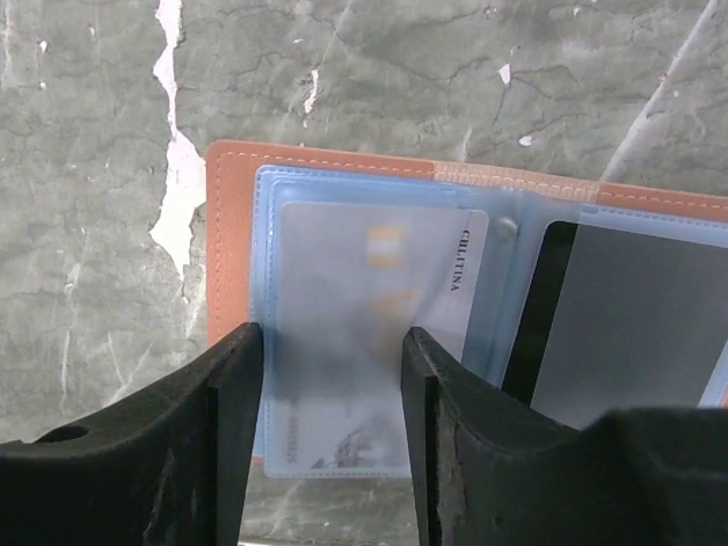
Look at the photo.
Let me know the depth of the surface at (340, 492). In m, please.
Around 0.183 meters.
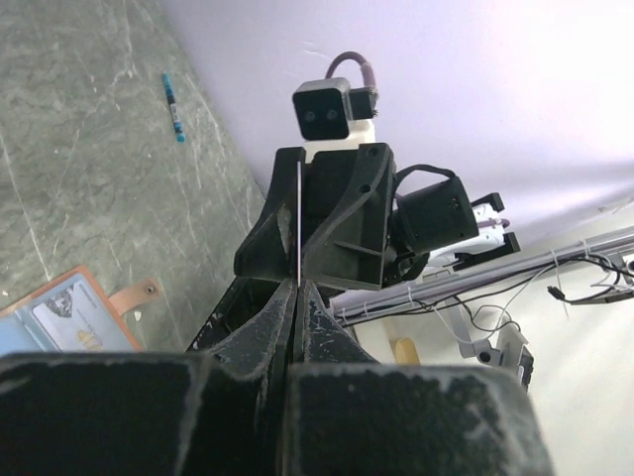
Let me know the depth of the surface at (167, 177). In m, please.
Around 0.524 meters.
